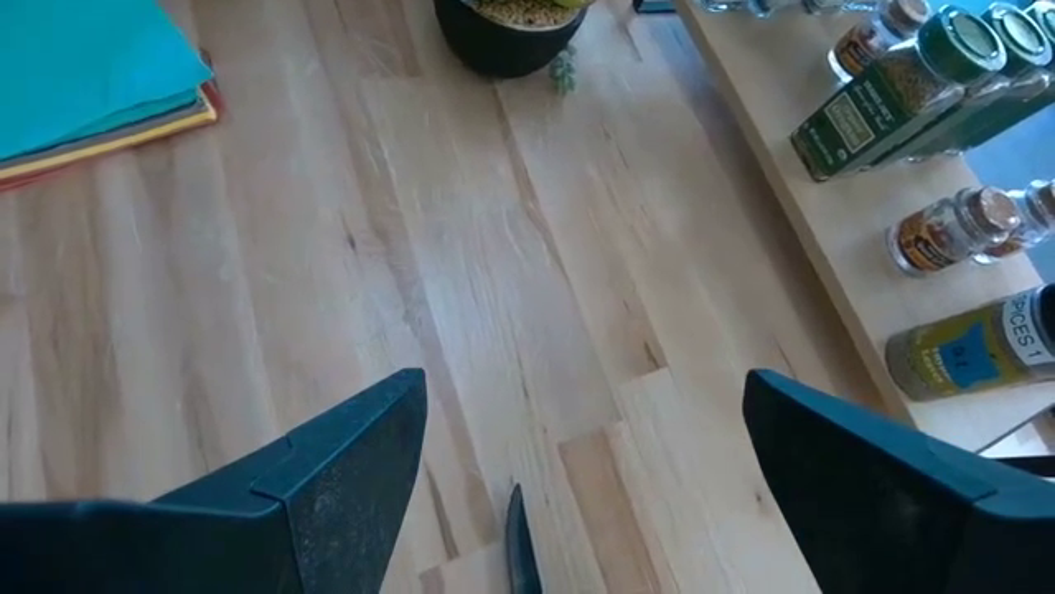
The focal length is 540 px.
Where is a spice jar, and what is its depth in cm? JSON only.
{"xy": [965, 223], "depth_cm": 32.1}
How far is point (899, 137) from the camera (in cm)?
33.0
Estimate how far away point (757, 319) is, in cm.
36.3
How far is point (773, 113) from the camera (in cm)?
37.6
